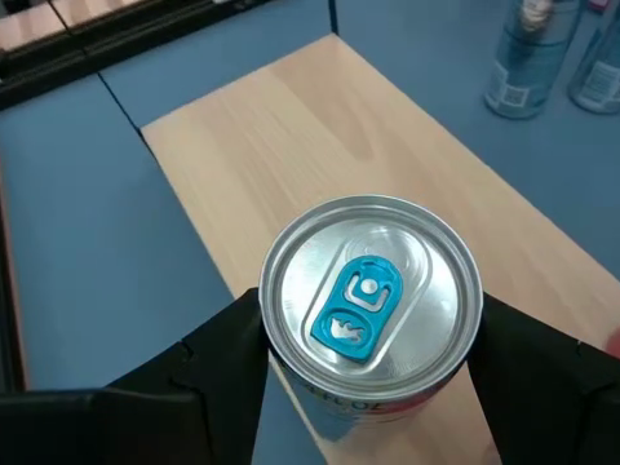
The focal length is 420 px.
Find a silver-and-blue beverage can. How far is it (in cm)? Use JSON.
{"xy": [540, 21], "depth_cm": 29.7}
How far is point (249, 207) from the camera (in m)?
0.30
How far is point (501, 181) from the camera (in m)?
0.29
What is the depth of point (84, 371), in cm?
29.0
